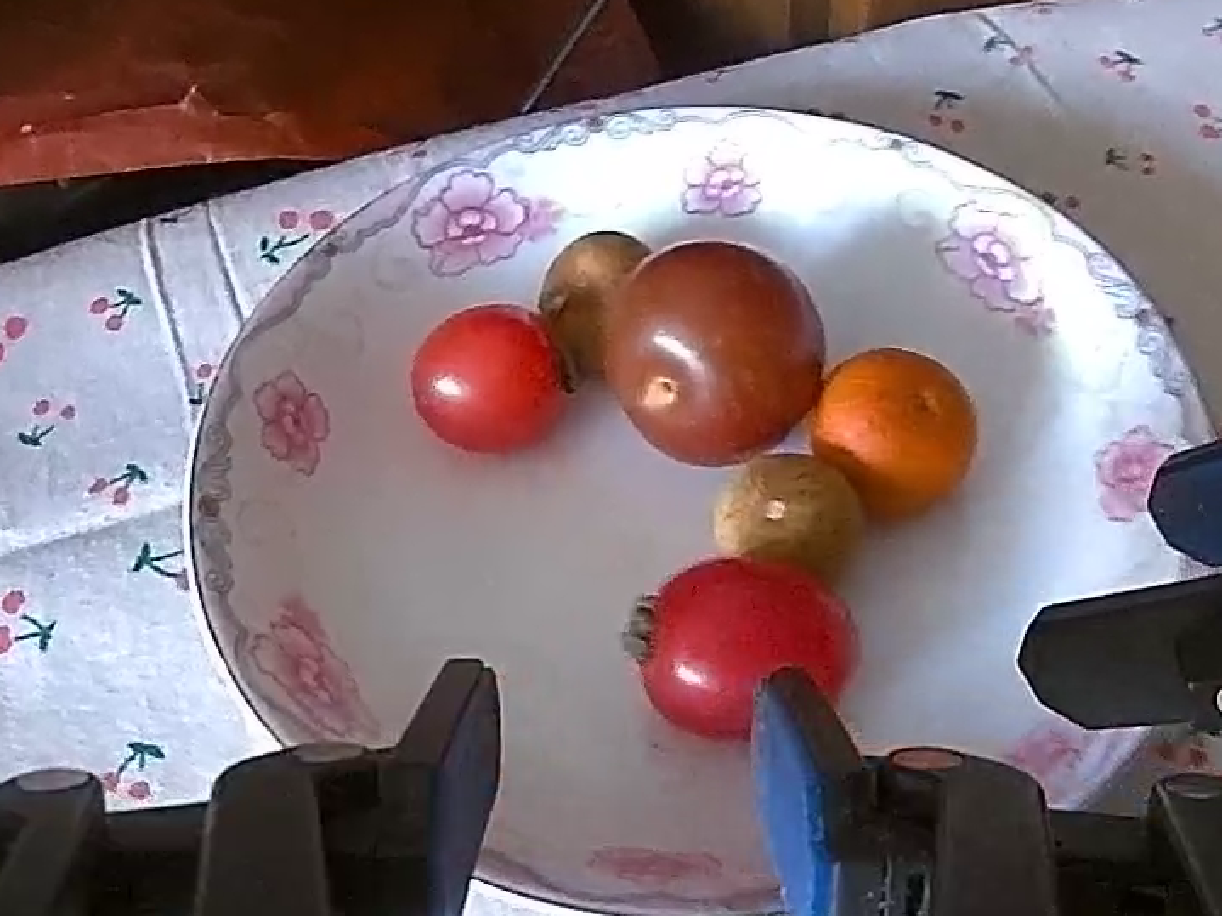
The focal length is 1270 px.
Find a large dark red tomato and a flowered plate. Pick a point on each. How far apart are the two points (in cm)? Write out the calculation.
Large dark red tomato: pixel (716, 335), depth ≈ 22.4 cm
Flowered plate: pixel (357, 551), depth ≈ 22.9 cm
Offset in the image plane ≈ 7.6 cm
Depth offset = 22.9 − 22.4 = 0.5 cm
Straight-line distance = √(offset in the image plane² + depth offset²) = √(7.6² + 0.5²) = 7.6 cm
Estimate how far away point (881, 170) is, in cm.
27.2
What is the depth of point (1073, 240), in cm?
24.7
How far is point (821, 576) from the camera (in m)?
0.213
